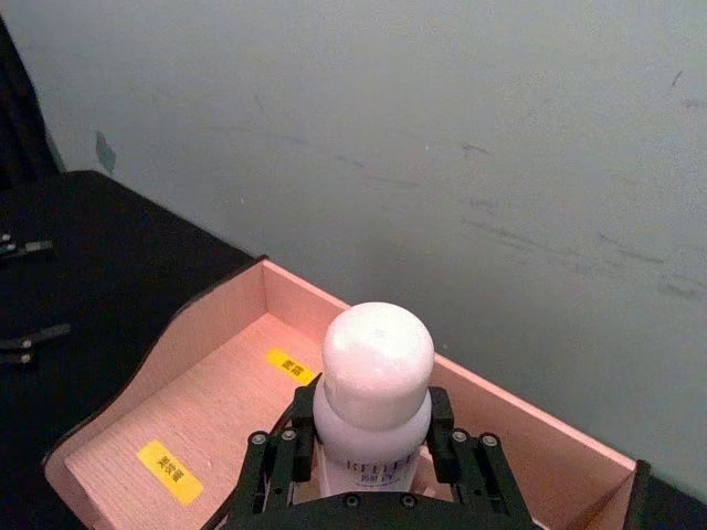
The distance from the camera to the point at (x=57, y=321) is 18.3 in.
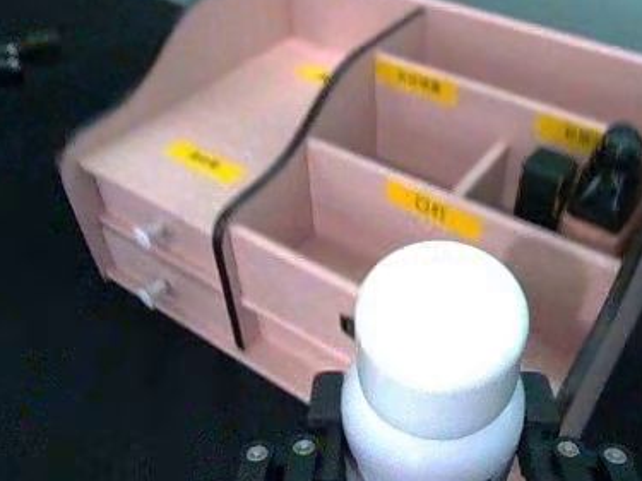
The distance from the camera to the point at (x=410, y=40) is 14.6 in.
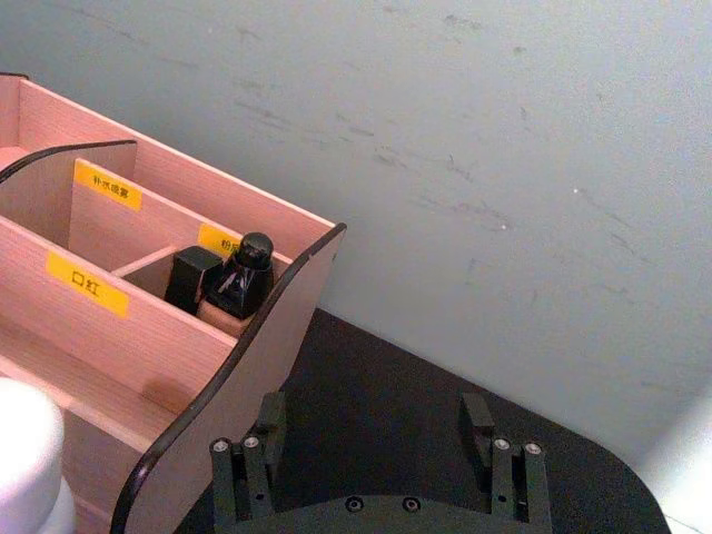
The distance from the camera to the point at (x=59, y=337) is 9.3 in.
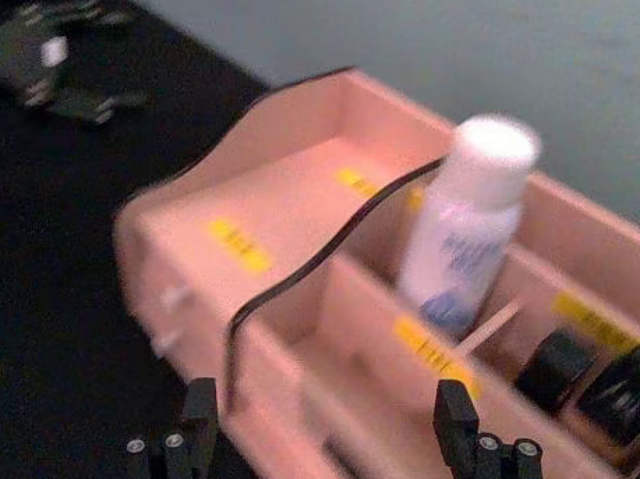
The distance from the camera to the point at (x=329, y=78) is 14.8 in.
